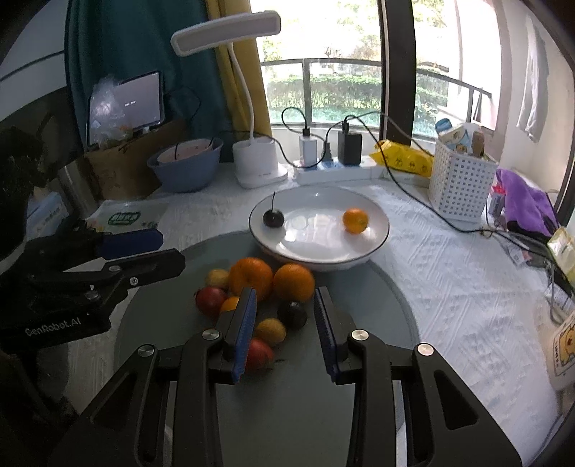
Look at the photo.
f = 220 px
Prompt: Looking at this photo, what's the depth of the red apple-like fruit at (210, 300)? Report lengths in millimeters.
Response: Around 191mm.

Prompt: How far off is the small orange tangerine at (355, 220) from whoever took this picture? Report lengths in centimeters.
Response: Looks like 26.7cm.

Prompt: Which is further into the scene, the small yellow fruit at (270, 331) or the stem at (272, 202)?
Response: The stem is farther.

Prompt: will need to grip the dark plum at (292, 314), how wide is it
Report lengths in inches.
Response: 0.9in

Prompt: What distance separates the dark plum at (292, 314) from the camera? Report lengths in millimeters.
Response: That's 178mm.

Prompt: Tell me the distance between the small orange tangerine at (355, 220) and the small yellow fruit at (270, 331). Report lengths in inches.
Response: Estimated: 6.7in.

